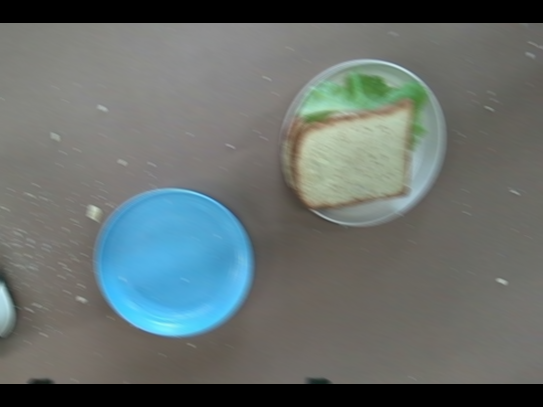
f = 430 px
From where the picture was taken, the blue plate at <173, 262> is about 0.565 metres away.
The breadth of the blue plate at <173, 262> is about 0.197 metres.
